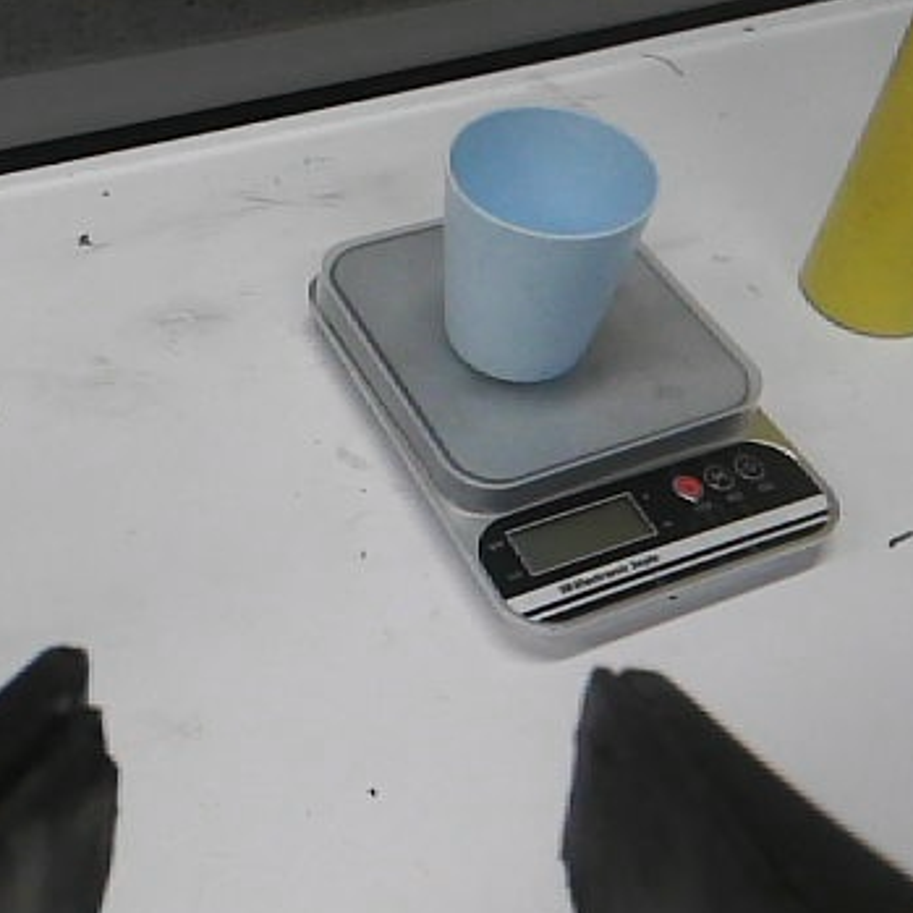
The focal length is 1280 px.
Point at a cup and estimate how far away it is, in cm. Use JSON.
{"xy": [550, 184], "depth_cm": 48.3}
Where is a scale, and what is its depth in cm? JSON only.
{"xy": [618, 495], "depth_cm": 48.2}
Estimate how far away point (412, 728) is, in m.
0.435
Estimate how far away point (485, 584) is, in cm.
45.6
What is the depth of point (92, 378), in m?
0.535
